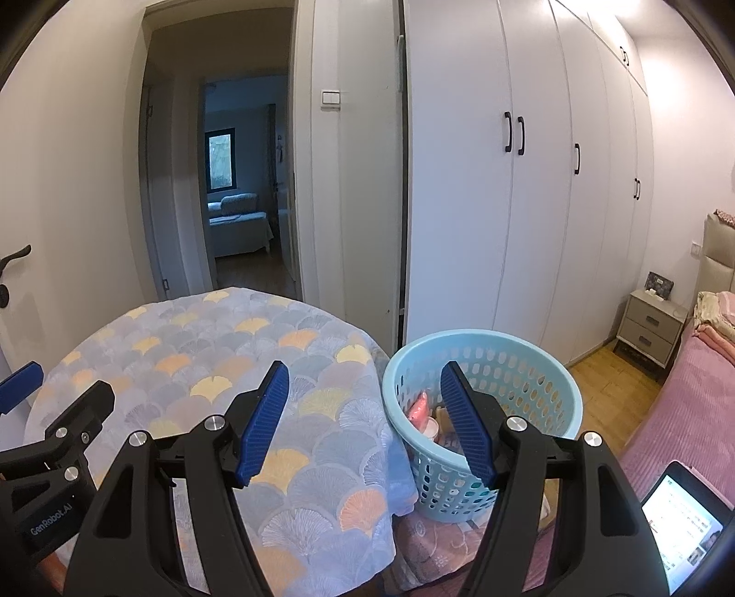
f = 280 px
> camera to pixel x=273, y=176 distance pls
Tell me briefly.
Close to 4.399 m.
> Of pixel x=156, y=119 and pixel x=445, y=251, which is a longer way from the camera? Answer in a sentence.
Pixel x=156, y=119 is farther.
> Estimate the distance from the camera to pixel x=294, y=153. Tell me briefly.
Roughly 0.993 m from the viewpoint.
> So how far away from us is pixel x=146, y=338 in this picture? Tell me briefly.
Maybe 0.376 m.
